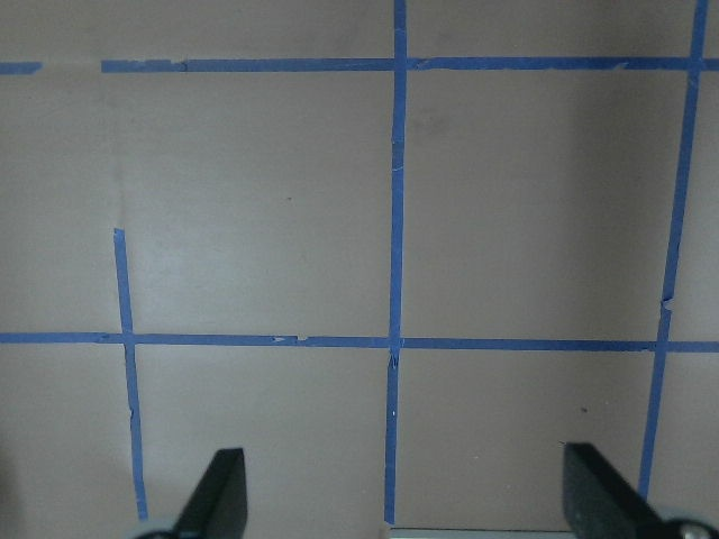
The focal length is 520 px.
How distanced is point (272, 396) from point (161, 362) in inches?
4.29

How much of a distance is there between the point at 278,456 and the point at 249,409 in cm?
5.5

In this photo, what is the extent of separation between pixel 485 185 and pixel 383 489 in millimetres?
303

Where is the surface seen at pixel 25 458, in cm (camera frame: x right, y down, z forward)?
(-33.5, 18.8, 51.6)

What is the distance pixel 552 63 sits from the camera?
425 millimetres

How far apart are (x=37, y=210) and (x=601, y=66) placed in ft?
1.639

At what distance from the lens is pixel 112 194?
18.13 inches

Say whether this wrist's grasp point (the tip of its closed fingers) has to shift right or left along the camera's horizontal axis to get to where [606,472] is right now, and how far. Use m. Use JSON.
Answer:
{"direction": "right", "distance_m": 0.047}

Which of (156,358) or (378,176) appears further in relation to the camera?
(156,358)

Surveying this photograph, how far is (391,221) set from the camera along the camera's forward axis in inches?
17.93

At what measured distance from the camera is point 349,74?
0.433 metres

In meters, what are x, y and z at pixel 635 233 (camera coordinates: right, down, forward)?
(0.235, -0.032, 0.449)

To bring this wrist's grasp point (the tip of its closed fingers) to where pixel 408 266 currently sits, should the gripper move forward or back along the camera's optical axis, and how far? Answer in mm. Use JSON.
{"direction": "forward", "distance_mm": 303}

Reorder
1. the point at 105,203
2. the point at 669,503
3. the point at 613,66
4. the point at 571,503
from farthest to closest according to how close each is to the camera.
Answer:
1. the point at 669,503
2. the point at 105,203
3. the point at 613,66
4. the point at 571,503

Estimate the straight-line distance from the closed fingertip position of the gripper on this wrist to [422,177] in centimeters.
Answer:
32.0

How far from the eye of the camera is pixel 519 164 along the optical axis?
44.2cm

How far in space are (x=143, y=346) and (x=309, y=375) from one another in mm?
157

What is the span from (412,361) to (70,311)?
32.0 cm

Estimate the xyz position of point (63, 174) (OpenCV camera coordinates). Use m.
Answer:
(-0.262, -0.084, 0.459)

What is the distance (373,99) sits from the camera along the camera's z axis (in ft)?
1.430

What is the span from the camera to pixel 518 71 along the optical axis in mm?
427

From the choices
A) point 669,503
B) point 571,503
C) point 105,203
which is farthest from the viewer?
point 669,503

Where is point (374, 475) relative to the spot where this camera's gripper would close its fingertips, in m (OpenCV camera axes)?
(0.001, 0.141, 0.344)

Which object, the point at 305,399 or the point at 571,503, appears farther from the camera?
the point at 305,399

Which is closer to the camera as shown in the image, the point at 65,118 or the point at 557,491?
the point at 65,118

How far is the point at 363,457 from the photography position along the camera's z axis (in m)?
0.501

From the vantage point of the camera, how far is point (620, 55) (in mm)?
422
